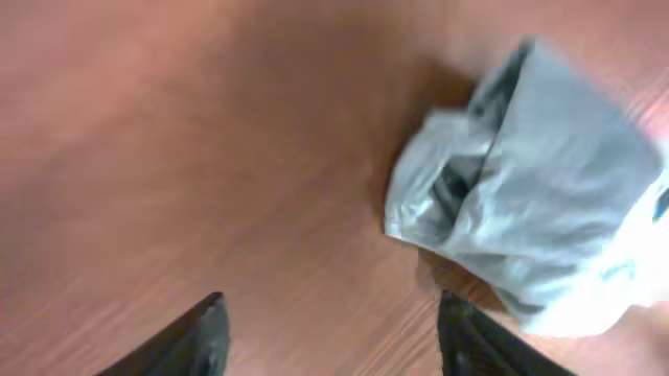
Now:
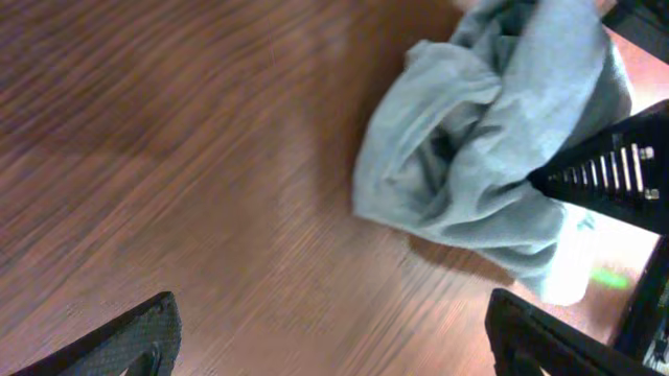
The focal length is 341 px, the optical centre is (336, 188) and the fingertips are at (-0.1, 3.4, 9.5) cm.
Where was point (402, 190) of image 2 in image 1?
[423, 218]
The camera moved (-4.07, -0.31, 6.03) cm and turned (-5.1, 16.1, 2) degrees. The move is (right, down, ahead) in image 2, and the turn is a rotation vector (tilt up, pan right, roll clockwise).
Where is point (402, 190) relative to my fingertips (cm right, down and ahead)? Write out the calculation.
Same point in image 1: (423, 218)
Lens distortion: small
With the camera's turn undone = (423, 218) rotated by (5.1, -16.1, -2) degrees = (326, 186)
Shift in x = 326 − 402 = -76 px
Pixels from centre = 326 − 336 = -10 px
Depth = (focal length × move right − pixels from centre × move ahead) / shift = (341 × (-4.07) − (-10) × 6.03) / (-76) = (-1387.87 − (-60.3)) / (-76) = -1327.57 / (-76) = 17.5 cm
Right of the camera = (x − centre x) × depth / focal length = (402 − 336) × 17.5 / 341 = 3.4 cm
Down from the camera = (y − centre y) × depth / focal length = (190 − 188) × 17.5 / 341 = 0.1 cm
Offset = (right, down, depth) − fingertips = (3.4, 0.1, 17.5) − (-0.1, 3.4, 9.5) = (3.5, -3.3, 8.0) cm
Between the fingers? no
